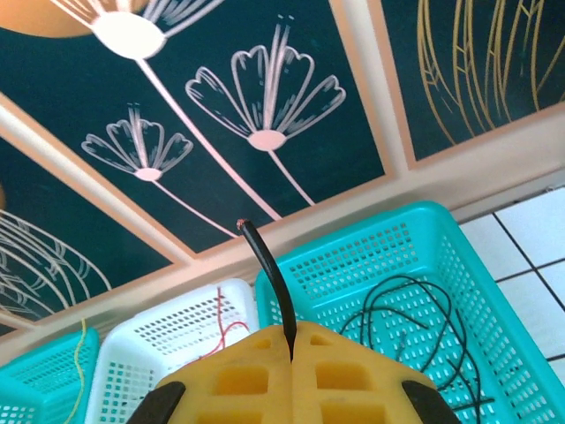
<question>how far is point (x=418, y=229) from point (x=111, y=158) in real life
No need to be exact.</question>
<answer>~38 cm</answer>
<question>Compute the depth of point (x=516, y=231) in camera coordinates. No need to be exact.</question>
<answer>~47 cm</answer>
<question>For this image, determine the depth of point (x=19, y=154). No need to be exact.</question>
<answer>~37 cm</answer>
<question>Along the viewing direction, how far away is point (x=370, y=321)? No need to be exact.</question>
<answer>~48 cm</answer>
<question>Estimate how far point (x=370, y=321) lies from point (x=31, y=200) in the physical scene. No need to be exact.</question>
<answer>~46 cm</answer>
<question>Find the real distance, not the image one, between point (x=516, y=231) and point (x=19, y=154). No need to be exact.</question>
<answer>~62 cm</answer>
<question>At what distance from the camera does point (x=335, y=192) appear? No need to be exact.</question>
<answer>~49 cm</answer>
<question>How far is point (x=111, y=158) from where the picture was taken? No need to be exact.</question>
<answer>~40 cm</answer>
